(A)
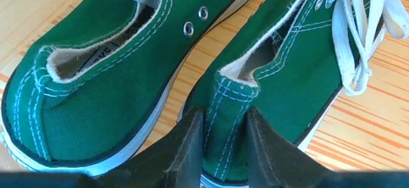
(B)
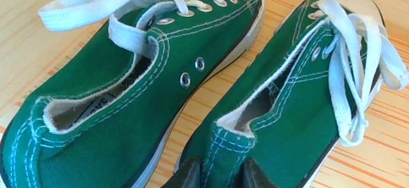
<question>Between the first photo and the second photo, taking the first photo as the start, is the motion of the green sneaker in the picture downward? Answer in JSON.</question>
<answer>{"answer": "yes"}</answer>
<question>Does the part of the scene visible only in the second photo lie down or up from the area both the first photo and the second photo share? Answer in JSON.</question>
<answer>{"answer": "up"}</answer>
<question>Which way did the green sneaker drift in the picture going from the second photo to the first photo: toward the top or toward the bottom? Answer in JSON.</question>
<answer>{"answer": "toward the top"}</answer>
